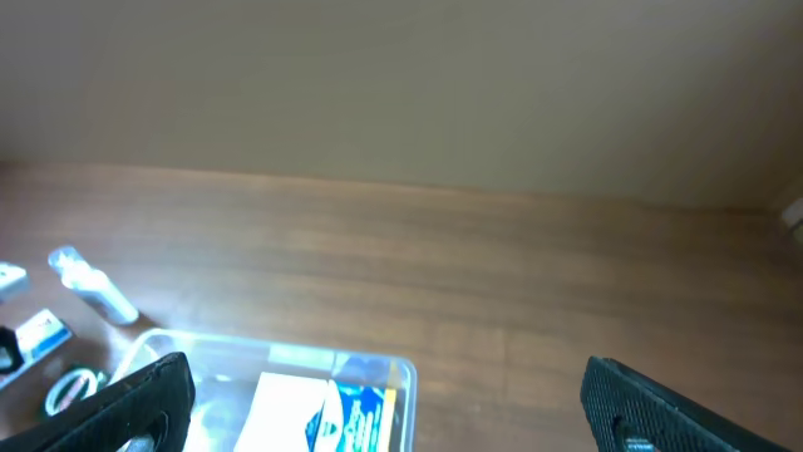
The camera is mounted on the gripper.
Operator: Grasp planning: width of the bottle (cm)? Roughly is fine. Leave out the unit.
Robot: 4
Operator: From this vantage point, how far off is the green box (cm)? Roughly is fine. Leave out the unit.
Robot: 49
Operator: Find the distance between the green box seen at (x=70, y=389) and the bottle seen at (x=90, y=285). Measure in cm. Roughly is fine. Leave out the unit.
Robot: 13
